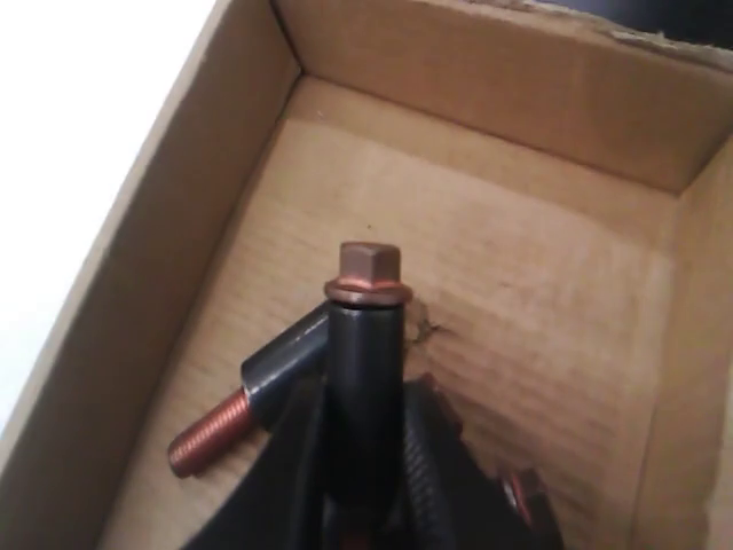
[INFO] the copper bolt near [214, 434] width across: 12 mm
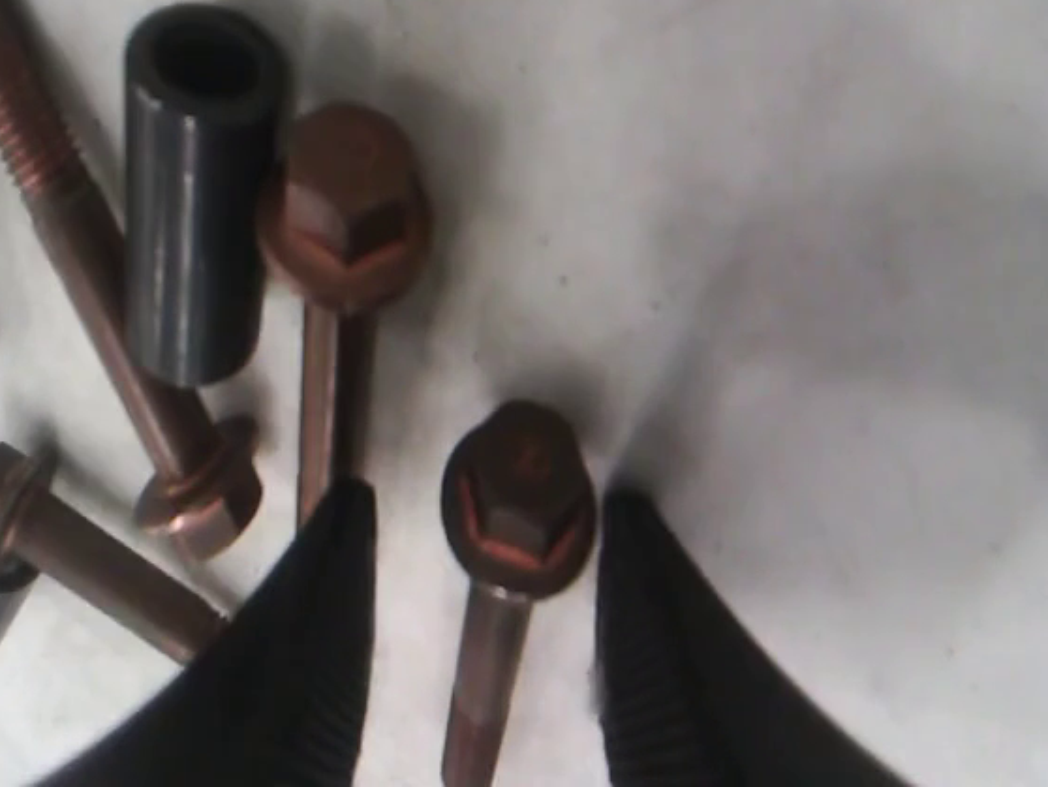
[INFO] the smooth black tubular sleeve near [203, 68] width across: 14 mm
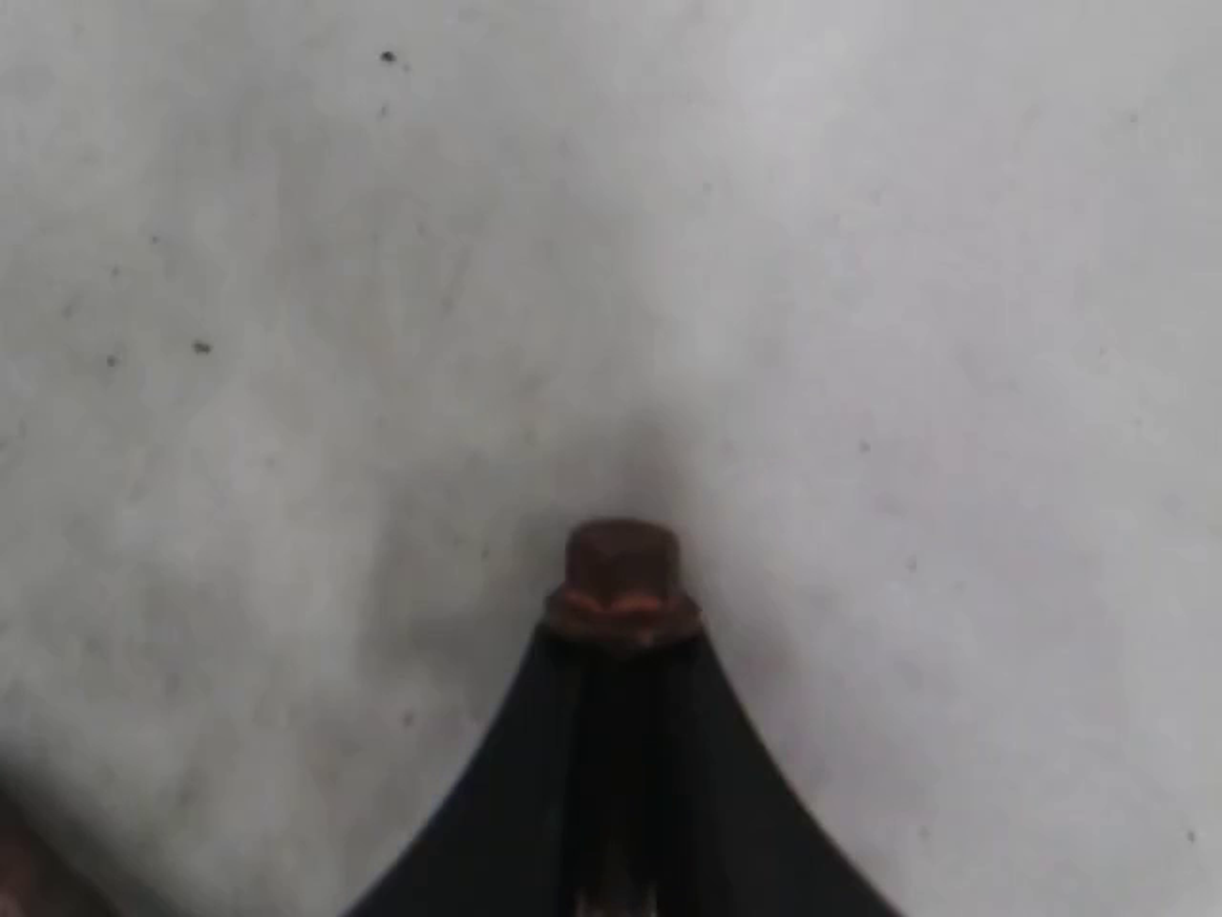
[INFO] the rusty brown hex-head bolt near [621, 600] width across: 15 mm
